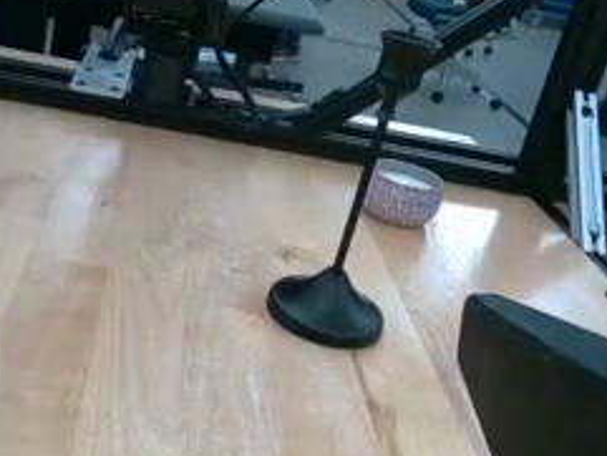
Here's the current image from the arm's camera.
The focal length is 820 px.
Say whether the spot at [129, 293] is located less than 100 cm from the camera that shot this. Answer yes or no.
Yes
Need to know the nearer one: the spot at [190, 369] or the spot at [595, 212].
The closer one is the spot at [190, 369].
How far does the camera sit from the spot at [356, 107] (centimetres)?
Around 76.1 cm.
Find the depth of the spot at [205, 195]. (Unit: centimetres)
Roughly 61.9 cm from the viewpoint.
